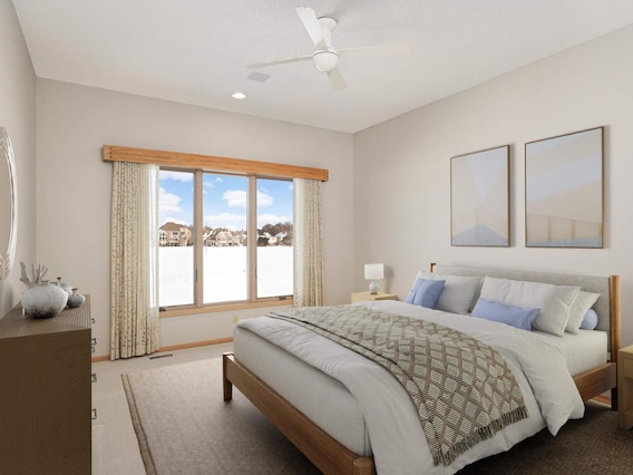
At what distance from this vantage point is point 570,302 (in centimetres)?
299

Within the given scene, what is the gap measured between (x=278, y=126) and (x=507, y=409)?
15.1 ft

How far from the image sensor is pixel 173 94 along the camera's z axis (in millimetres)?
4645

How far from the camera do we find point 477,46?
133 inches

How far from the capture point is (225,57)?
12.0ft

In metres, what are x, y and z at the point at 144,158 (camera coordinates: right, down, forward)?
(-1.99, -0.91, 4.65)

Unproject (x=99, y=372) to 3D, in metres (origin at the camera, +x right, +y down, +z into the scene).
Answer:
(-2.19, 1.37, 4.09)

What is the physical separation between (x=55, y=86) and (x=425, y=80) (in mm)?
3923

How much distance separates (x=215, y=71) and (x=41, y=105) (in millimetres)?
1906

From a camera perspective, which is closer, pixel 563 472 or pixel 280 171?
pixel 563 472

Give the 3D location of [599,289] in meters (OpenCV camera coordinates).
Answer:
(2.27, 0.42, 3.11)

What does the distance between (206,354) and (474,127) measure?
13.1ft

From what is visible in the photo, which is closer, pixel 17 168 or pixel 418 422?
pixel 418 422

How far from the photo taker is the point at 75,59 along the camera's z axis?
3784 mm

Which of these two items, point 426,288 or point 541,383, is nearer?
point 541,383

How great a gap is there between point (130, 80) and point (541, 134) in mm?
4180

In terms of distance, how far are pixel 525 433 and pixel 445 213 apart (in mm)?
2870

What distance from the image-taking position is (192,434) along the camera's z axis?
277 cm

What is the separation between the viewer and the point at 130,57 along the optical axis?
12.2 feet

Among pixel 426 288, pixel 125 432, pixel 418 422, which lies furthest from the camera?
pixel 426 288

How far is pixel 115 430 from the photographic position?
9.44 ft

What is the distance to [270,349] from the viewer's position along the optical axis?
8.95 ft

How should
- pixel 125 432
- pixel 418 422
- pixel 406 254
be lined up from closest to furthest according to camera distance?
pixel 418 422
pixel 125 432
pixel 406 254
